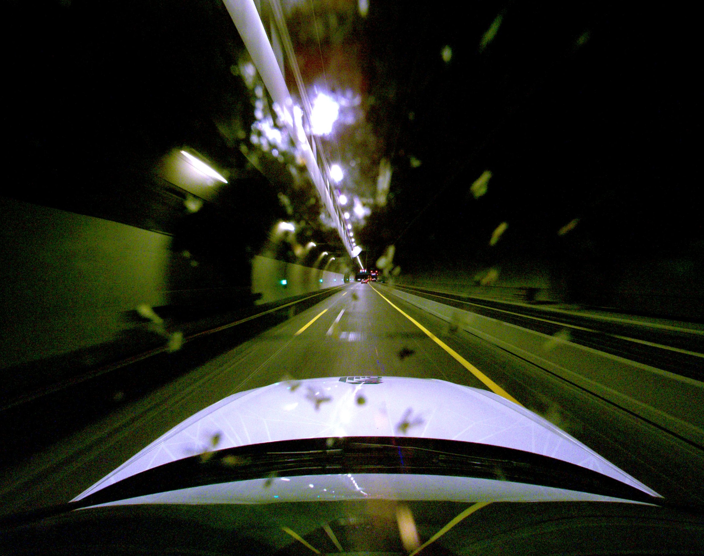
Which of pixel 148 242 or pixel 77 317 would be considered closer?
pixel 77 317

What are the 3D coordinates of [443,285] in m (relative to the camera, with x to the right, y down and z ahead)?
(10.84, 1.16, 33.06)

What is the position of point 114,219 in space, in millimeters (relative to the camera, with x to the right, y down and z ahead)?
(-6113, -1415, 6643)

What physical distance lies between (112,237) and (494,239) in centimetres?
2038

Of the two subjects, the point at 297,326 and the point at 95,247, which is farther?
the point at 297,326

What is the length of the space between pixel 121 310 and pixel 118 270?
1050mm

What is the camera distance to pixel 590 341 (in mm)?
6056

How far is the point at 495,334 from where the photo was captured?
585cm

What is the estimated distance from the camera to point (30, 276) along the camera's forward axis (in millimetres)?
5164

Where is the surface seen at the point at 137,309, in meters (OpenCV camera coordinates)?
(-6.32, 0.93, 7.59)

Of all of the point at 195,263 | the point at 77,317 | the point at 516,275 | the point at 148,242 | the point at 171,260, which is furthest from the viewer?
the point at 516,275

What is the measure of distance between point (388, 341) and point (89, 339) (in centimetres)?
697

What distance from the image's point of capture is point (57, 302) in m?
5.60

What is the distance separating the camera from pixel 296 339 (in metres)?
6.89

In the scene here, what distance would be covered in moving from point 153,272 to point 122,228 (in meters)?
1.78

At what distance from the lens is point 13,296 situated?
16.1ft

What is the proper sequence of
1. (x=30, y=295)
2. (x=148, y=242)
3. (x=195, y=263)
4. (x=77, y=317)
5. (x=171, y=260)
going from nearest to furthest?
(x=30, y=295) → (x=77, y=317) → (x=148, y=242) → (x=171, y=260) → (x=195, y=263)

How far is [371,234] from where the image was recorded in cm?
3895

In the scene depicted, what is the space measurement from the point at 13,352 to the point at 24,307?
84 cm

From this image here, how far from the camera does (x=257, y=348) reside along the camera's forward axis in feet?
19.8

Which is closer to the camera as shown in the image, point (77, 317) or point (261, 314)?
point (77, 317)

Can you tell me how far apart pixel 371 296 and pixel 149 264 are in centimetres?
1761

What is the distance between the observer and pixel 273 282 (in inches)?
770
